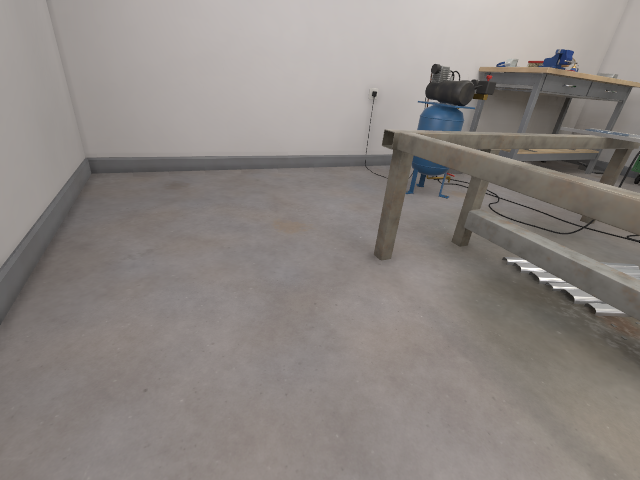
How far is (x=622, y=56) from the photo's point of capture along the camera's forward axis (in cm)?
343.0

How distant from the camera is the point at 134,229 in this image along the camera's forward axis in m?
1.405

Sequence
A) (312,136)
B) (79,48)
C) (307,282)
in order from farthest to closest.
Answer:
1. (312,136)
2. (79,48)
3. (307,282)

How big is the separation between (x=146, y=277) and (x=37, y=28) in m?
1.363

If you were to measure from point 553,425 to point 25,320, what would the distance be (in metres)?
1.384

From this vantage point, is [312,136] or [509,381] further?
[312,136]

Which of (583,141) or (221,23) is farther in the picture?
(221,23)

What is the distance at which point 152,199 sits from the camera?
1734 mm

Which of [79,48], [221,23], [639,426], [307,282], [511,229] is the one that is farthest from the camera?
[221,23]

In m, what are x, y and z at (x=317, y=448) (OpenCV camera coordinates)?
(-0.005, 0.423, 0.638)

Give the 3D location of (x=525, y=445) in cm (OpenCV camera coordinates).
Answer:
(44.5, 44.5, 68.0)

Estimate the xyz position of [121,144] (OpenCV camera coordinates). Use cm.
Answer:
(-129.0, -62.1, 204.3)

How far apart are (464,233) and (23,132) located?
1865mm

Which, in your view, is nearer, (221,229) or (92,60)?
(221,229)

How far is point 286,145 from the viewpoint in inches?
98.41

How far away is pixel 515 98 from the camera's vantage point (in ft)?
10.791

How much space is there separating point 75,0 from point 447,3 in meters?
2.555

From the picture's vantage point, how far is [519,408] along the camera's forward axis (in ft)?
2.494

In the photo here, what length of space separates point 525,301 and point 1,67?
6.641 ft

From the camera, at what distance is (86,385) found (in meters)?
0.717

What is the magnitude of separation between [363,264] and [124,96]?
1.816 m

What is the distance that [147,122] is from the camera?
80.63 inches

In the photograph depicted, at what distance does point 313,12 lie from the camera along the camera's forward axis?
2.161m
